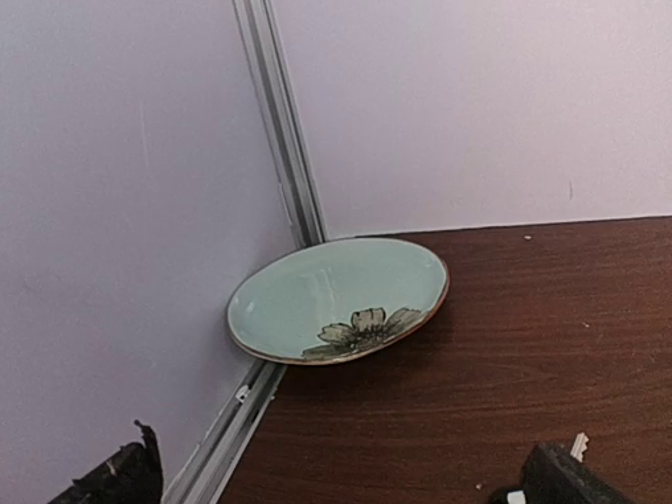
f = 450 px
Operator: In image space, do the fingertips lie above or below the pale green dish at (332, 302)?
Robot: below
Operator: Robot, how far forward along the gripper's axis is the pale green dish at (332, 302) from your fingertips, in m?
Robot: 0.279
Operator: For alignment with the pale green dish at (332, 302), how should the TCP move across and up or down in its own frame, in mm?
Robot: left by 10 and down by 128
